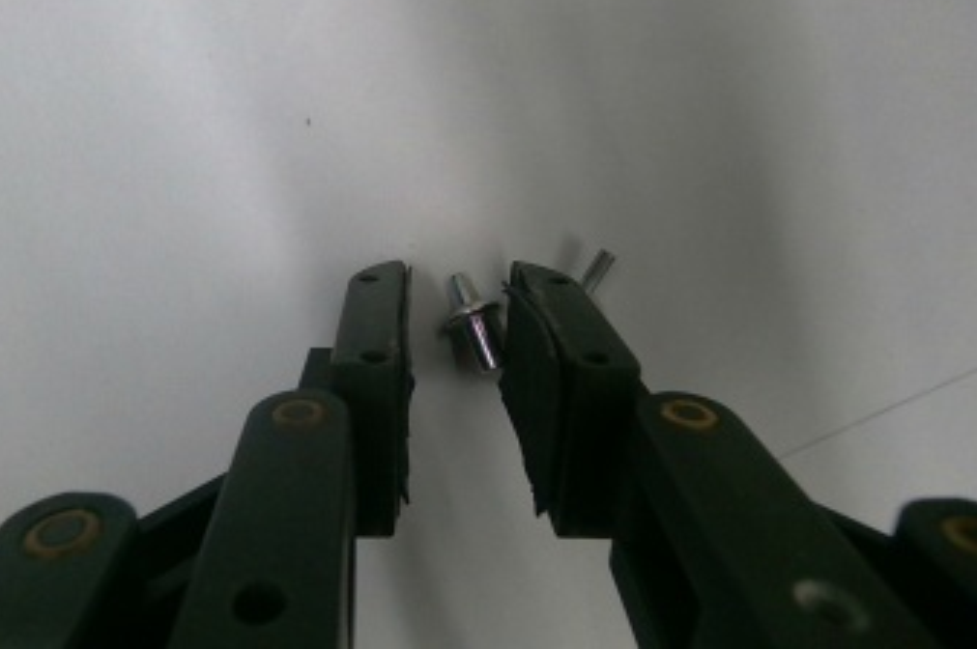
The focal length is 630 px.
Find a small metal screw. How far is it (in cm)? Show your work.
Pixel: (474, 325)
Endpoints: (469, 278), (475, 362)
Size in pixels = sqrt((475 - 469)^2 + (362 - 278)^2) = 84 px
Actual size: about 1.4 cm
Depth = focal length * actual size / size in pixels = 630 * 1.4 / 84 = 10.5 cm
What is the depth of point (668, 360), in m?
0.114
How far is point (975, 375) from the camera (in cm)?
11.7
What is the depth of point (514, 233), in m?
0.108
